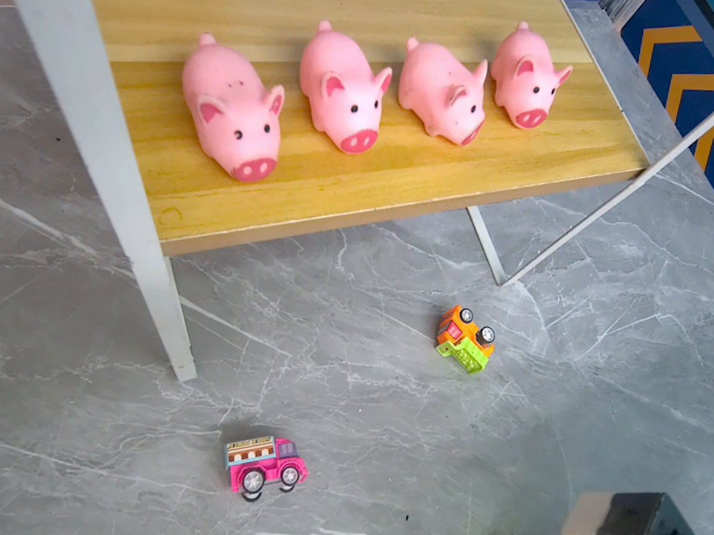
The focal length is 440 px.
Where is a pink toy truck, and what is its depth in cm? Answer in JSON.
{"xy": [263, 460], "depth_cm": 27.3}
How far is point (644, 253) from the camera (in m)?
0.496
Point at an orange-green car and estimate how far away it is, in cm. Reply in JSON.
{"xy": [466, 342], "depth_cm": 35.0}
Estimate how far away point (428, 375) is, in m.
0.359
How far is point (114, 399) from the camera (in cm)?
28.1
